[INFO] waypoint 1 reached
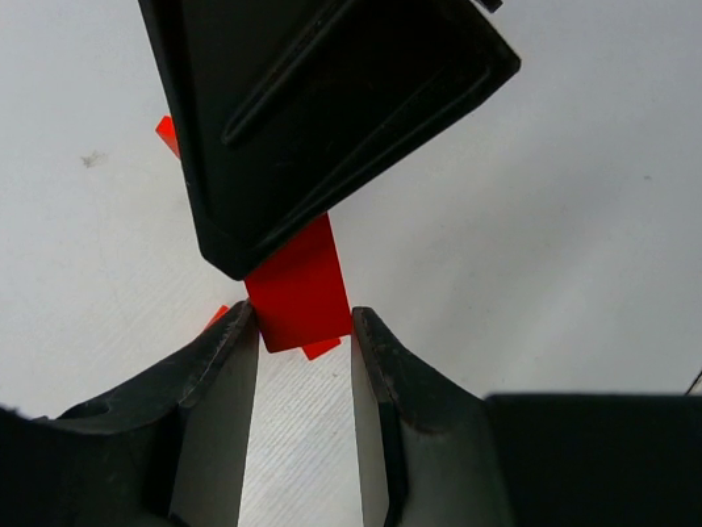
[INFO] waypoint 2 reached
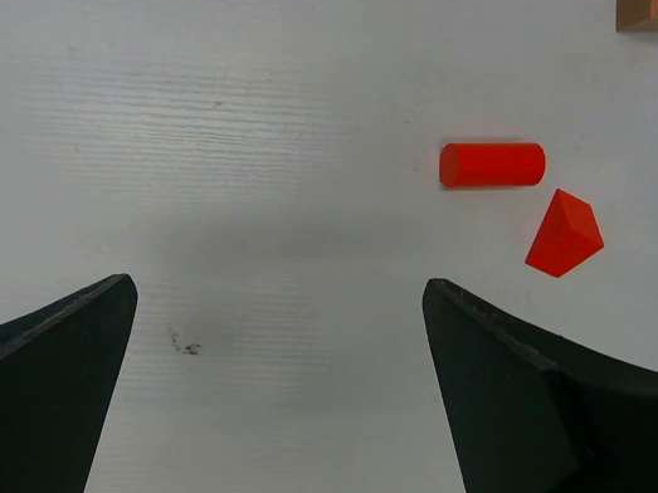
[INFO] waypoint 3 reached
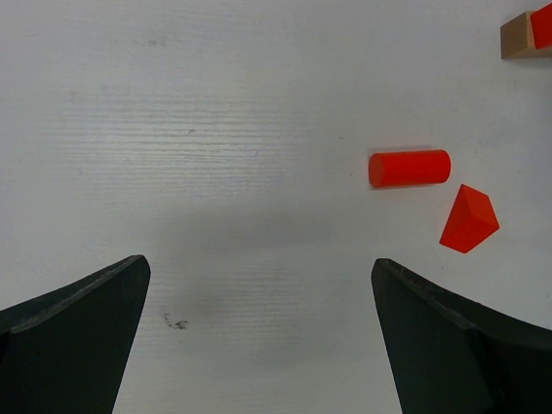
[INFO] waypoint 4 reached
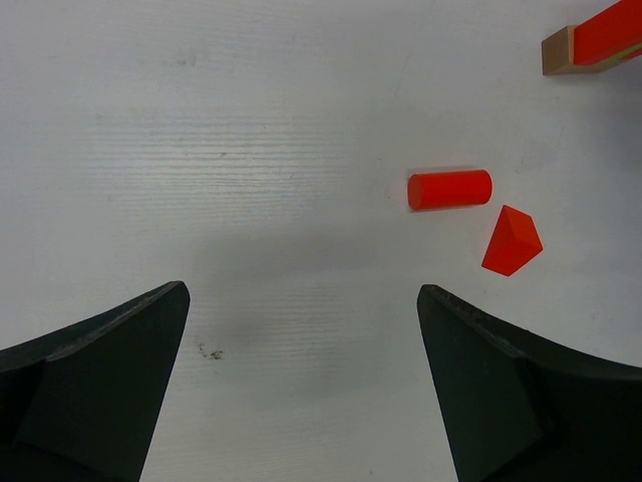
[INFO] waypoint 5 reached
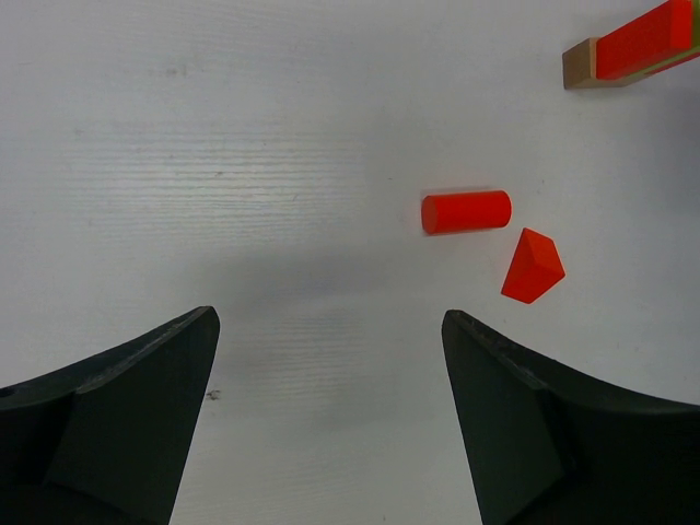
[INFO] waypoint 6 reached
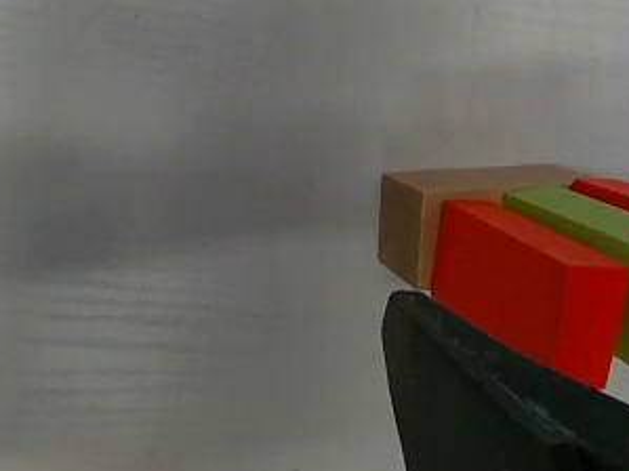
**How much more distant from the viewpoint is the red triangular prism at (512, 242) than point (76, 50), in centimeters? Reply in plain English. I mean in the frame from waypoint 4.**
3.5 centimetres.

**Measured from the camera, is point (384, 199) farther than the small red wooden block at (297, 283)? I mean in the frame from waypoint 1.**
yes

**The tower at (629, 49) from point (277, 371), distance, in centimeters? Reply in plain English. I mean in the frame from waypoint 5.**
Around 27.9 centimetres.

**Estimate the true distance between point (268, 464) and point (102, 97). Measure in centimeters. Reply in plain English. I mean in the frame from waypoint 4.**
About 26.0 centimetres.

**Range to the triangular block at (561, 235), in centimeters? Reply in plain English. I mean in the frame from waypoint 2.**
27.7 centimetres, roughly.

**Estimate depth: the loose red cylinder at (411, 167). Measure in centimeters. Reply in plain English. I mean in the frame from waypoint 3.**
That's 25.4 centimetres.

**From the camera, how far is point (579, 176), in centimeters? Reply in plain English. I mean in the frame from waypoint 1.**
The camera is 36.9 centimetres from point (579, 176).

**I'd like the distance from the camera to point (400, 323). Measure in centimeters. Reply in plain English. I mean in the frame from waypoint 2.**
Roughly 28.3 centimetres from the viewpoint.

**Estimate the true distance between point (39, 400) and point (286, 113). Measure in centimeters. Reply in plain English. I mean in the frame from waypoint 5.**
Close to 21.4 centimetres.

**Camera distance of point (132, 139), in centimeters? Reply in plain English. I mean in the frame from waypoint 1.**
Point (132, 139) sits about 40.9 centimetres away.

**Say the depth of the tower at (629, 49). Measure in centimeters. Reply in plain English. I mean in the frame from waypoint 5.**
The camera is 24.3 centimetres from the tower at (629, 49).

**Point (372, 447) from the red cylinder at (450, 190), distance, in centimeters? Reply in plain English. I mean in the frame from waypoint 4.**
The distance is about 18.9 centimetres.

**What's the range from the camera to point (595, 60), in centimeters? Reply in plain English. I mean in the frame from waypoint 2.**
Estimated at 29.2 centimetres.

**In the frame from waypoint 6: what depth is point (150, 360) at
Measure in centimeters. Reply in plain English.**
That's 20.9 centimetres.

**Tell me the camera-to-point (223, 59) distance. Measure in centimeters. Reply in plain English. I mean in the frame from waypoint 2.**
That's 24.7 centimetres.

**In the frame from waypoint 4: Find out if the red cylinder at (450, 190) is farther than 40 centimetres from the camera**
no

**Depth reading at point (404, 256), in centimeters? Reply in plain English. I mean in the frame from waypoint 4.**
27.4 centimetres, roughly.

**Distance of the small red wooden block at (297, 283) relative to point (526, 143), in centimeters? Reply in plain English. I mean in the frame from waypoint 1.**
Roughly 30.1 centimetres.

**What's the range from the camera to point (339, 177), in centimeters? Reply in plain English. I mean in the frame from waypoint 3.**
Depth: 26.9 centimetres.

